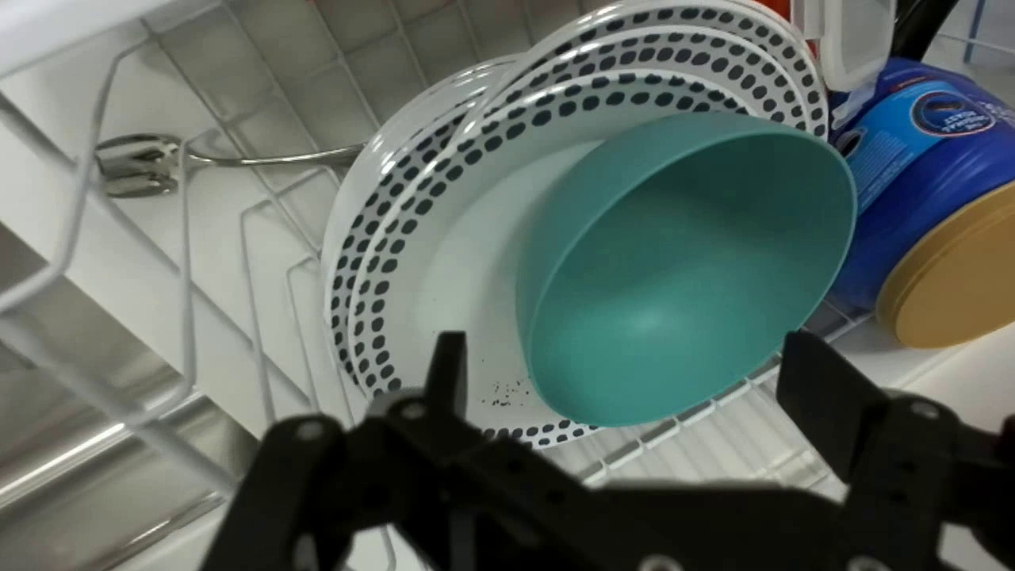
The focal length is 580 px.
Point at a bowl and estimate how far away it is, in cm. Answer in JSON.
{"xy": [690, 262], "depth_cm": 33.2}
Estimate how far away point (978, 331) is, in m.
0.426
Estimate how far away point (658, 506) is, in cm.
9.1
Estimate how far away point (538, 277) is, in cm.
23.8
